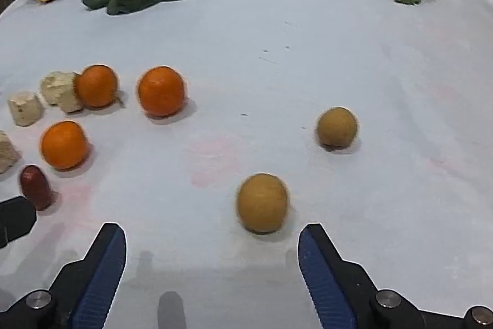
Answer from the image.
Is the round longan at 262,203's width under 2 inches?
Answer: Yes
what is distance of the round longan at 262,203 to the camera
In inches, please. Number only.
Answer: 6.0
